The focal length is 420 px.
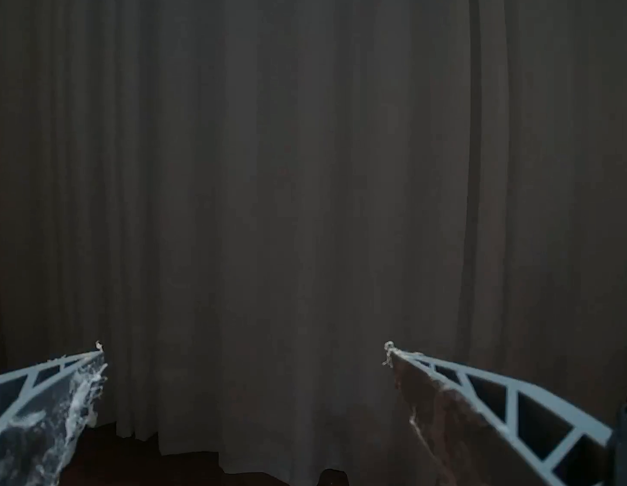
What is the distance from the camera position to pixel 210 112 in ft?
4.077

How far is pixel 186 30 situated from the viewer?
122.5 centimetres

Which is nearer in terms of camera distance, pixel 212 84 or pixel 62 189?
pixel 212 84

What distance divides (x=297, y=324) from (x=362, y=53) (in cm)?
78.6

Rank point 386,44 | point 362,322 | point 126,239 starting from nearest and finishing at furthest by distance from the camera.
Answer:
point 386,44 < point 362,322 < point 126,239

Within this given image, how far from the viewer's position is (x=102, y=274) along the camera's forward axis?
1425 mm

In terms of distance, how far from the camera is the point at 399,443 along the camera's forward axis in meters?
1.284

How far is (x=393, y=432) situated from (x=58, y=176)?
143.1 cm

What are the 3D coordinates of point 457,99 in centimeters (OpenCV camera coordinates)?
(37.2, -36.4, 108.1)

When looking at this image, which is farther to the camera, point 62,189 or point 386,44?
point 62,189

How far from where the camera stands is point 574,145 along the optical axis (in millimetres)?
1071

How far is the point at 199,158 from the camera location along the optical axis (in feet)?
4.199

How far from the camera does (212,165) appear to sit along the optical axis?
1279mm

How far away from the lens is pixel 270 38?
1.176 m

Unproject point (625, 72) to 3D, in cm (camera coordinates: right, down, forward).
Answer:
(81.0, -43.1, 101.1)

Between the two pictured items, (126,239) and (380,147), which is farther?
(126,239)

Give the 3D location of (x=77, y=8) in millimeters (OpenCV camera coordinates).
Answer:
(-789, -808, 1260)

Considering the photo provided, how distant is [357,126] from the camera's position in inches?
46.05

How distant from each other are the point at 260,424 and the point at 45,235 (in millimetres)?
1044

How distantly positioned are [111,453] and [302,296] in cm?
93.3

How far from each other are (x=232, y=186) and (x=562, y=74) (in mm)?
934

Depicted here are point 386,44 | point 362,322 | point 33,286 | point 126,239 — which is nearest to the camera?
point 386,44

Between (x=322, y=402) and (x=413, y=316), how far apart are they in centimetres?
39.6
